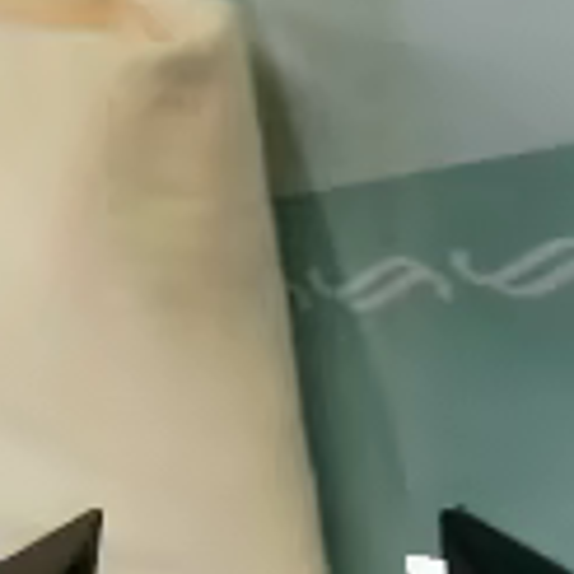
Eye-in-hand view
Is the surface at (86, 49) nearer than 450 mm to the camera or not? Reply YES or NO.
YES
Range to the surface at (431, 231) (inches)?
Close to 7.4 in.
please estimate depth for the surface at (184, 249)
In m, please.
Its depth is about 0.208 m.
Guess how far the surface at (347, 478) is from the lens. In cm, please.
I'd say 22.7 cm.
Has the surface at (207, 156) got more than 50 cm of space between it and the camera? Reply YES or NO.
NO
